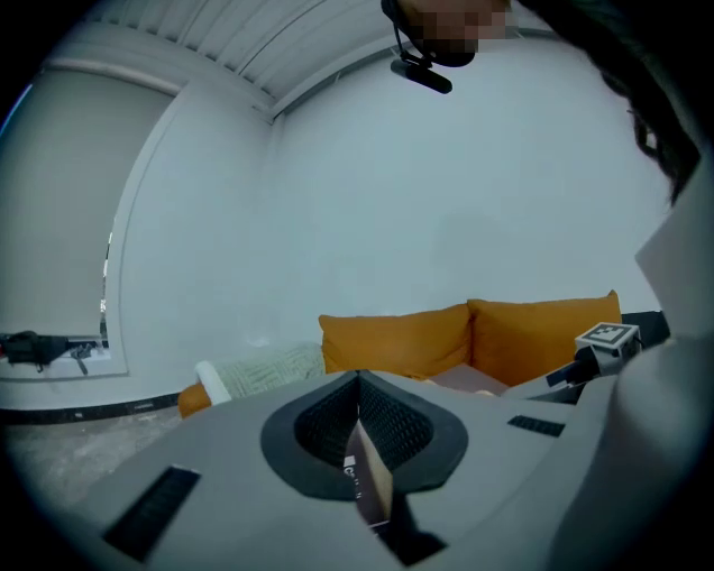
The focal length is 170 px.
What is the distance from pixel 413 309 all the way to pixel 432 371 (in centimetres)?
34.4

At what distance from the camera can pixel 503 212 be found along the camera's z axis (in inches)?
21.09

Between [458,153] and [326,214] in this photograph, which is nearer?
[458,153]

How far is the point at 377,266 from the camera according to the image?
2.578ft

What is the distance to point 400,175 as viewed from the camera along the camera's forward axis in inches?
29.74

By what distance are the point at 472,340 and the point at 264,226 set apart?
1.523 metres

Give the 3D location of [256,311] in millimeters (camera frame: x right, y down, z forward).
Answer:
(-787, 201, 1211)

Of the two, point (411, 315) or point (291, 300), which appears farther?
point (291, 300)

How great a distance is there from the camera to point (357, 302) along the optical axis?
822 millimetres

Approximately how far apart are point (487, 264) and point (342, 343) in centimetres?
62.3

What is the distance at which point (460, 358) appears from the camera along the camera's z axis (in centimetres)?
39.1

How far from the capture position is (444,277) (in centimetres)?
65.1

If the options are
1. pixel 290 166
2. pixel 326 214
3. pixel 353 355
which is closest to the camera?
pixel 353 355

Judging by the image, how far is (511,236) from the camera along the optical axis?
1.732 ft

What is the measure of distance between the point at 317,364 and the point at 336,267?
20.73 inches

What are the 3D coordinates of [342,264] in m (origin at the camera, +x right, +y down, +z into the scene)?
(-0.073, -0.111, 0.876)

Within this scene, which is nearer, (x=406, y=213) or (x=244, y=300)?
(x=406, y=213)

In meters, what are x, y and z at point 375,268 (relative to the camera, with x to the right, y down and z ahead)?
(0.087, -0.079, 0.790)

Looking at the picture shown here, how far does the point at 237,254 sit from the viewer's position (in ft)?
4.141

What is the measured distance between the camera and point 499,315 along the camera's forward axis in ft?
1.190

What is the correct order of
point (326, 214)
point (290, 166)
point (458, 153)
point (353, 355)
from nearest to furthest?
point (353, 355)
point (458, 153)
point (326, 214)
point (290, 166)

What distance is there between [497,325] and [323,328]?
0.536 m

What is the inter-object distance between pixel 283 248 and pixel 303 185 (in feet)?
1.557
